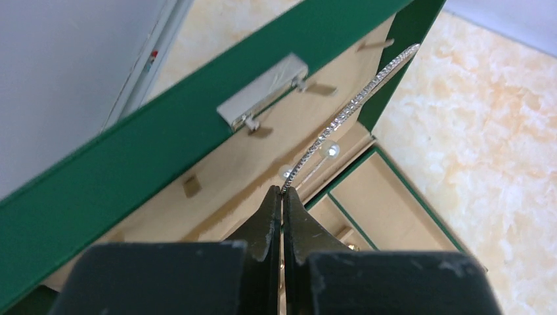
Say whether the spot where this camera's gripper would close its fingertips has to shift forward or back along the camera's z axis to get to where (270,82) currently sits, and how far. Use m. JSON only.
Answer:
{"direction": "back", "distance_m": 0.058}

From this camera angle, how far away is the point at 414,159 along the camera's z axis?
1.123 feet

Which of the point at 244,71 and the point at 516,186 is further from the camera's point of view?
the point at 516,186

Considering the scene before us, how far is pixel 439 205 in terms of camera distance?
336 mm

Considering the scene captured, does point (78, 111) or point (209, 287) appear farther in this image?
point (78, 111)

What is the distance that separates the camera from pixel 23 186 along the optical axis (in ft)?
0.272

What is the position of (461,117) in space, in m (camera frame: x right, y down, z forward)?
(0.230, -0.052, 0.363)

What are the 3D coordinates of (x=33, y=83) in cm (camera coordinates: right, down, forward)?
(-20.3, -6.0, 22.8)

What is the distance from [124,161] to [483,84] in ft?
1.456

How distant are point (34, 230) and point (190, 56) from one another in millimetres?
283

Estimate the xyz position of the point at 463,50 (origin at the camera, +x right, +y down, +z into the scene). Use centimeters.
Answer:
(24.6, -14.6, 38.4)

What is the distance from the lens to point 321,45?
10.2cm

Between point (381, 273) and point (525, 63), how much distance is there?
51.3cm

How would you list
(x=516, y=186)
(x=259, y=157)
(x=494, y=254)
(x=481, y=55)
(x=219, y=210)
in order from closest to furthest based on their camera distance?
(x=259, y=157) → (x=219, y=210) → (x=494, y=254) → (x=516, y=186) → (x=481, y=55)

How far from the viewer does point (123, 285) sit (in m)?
0.030

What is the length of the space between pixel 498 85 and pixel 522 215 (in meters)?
0.173

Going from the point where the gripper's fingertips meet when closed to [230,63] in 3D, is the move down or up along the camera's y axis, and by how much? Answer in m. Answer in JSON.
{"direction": "up", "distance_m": 0.051}

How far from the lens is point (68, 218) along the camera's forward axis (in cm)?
8.2

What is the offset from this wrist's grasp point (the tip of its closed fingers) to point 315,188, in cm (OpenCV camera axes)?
(2.9, 0.9, 10.7)

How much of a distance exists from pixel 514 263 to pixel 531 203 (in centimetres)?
8.0

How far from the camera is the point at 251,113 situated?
9.0 cm

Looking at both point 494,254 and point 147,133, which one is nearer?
point 147,133

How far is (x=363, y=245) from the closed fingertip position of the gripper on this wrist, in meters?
0.146

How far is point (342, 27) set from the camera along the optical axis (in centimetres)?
10.5

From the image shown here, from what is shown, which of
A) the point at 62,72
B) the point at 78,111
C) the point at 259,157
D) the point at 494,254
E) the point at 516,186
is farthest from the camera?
the point at 516,186

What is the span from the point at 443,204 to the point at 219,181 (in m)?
0.292

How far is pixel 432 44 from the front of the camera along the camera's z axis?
1.242 feet
